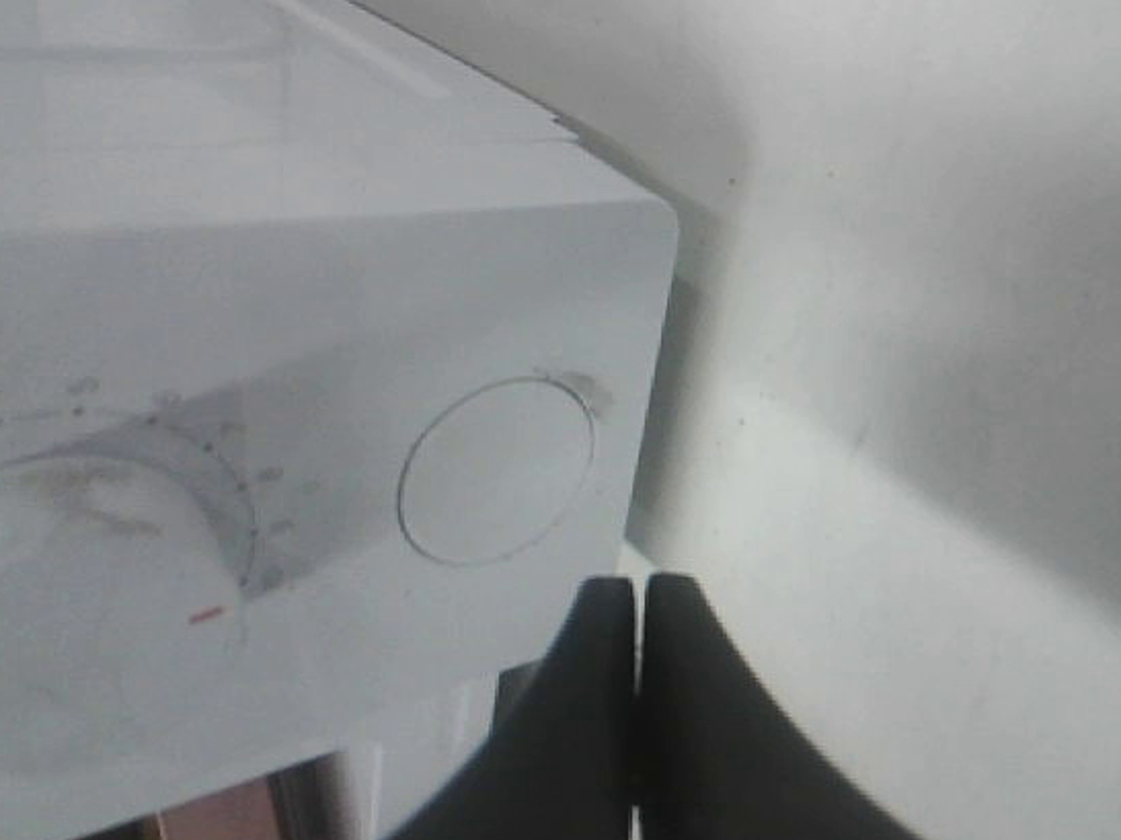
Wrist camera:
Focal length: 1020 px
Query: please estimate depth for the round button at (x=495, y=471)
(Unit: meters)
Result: 0.163m
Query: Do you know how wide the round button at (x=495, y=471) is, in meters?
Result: 0.035m
